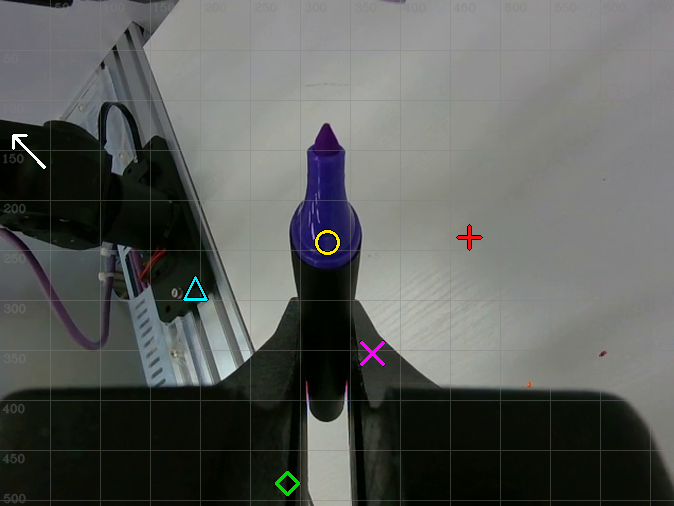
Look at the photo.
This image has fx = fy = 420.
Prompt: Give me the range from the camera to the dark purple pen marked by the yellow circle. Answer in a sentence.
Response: The z-distance from the camera to the dark purple pen marked by the yellow circle is 3.4 in.

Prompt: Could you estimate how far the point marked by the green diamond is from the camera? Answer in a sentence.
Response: In camera coordinates, the point marked by the green diamond has a depth of 2.6 in.

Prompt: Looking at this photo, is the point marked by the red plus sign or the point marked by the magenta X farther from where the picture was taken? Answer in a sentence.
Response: Of the point marked by the red plus sign and the point marked by the magenta X, the one with the larger depth is the point marked by the red plus sign.

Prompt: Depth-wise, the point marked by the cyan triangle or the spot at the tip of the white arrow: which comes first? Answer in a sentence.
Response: Checking the point marked by the cyan triangle against the spot at the tip of the white arrow, the one with less depth is the spot at the tip of the white arrow.

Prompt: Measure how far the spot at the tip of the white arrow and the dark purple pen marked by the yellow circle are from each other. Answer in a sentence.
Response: The 3D distance between the spot at the tip of the white arrow and the dark purple pen marked by the yellow circle comes to 12.0 in.

